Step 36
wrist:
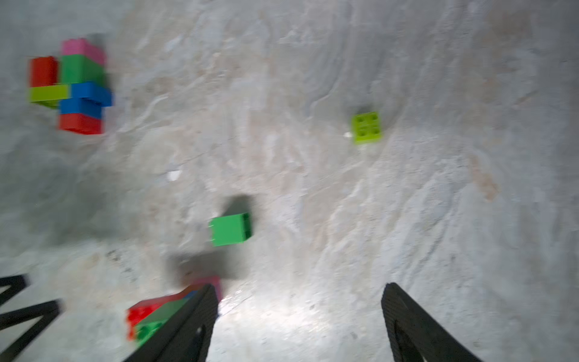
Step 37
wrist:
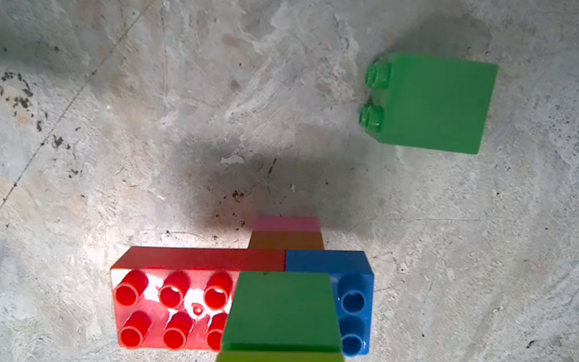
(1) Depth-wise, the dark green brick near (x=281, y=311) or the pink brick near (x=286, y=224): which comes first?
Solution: The dark green brick.
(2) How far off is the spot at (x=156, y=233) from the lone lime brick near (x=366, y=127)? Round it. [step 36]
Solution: 12 inches.
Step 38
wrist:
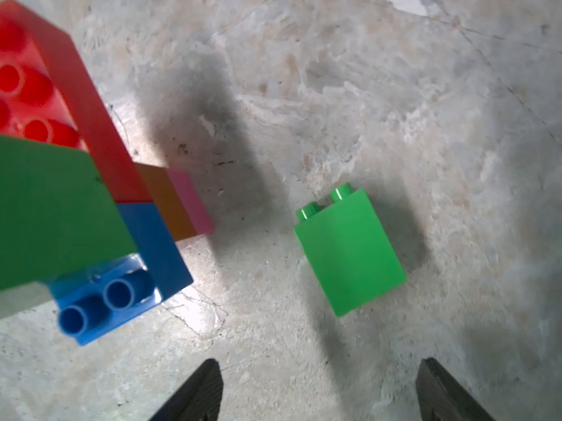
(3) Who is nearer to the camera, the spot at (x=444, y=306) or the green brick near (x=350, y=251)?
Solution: The green brick near (x=350, y=251).
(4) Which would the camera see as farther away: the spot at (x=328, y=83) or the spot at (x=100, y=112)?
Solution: The spot at (x=328, y=83).
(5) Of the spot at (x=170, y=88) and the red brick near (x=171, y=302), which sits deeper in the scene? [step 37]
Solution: The spot at (x=170, y=88).
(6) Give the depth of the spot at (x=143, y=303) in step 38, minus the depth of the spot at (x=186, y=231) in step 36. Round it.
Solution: -7 inches.
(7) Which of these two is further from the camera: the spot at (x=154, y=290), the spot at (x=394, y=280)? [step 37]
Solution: The spot at (x=394, y=280).
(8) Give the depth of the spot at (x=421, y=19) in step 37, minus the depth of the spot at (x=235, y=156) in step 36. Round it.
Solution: -4 inches.
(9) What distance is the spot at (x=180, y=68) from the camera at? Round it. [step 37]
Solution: 7 inches.
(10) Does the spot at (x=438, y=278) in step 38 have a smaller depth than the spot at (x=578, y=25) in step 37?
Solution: Yes.
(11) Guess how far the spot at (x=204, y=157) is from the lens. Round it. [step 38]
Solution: 6 inches.
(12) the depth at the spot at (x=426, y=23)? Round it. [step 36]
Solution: 11 inches.
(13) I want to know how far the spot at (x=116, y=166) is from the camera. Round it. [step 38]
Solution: 4 inches.
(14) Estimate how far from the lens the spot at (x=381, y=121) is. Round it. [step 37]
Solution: 6 inches.
